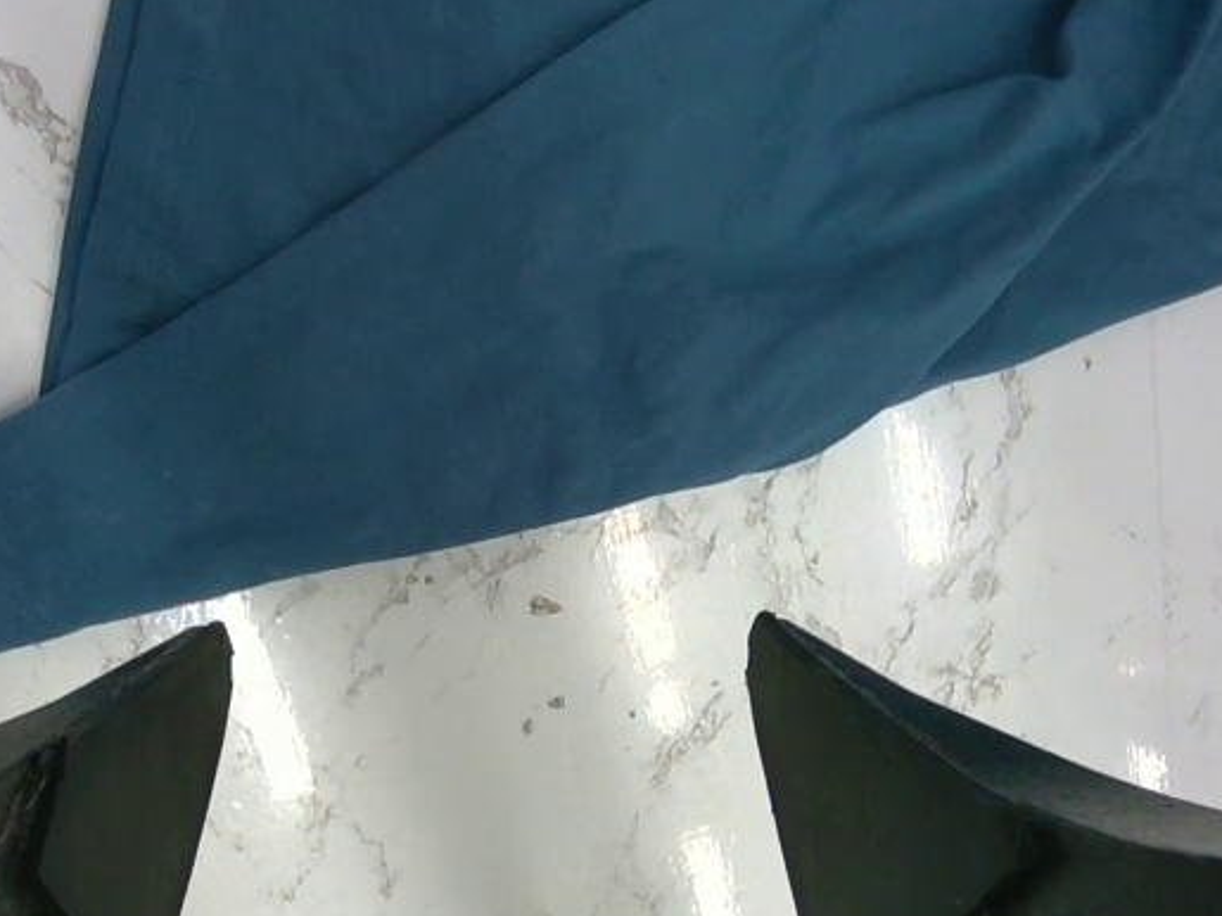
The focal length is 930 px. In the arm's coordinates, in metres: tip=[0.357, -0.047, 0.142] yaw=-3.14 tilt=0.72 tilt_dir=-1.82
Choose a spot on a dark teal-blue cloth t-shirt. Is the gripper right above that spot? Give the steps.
Dark teal-blue cloth t-shirt: at (459, 250)
Spot straight below the gripper: (398, 515)
Error right in the picture: about 0.018 m
Error up in the picture: about 0.073 m
Picture right, in the arm's axes = (cos(yaw), sin(yaw)) = (cos(-3.14), sin(-3.14)) = (-1.000, -0.002)
Picture up, in the arm's axes = (-sin(yaw), cos(yaw)) = (0.002, -1.000)
Move = error right * picture right + error up * picture up = 0.018 * (-1.000, -0.002) + 0.073 * (0.002, -1.000) = (-0.018, -0.073) m
Target = tip + move = (0.357, -0.047) + (-0.018, -0.073) = (0.339, -0.120) m
Length of the move = sqrt((-0.018)^2 + (-0.073)^2) = 0.075 m
Lined up (within 0.02 m)? 0.075 >= 0.02, so no
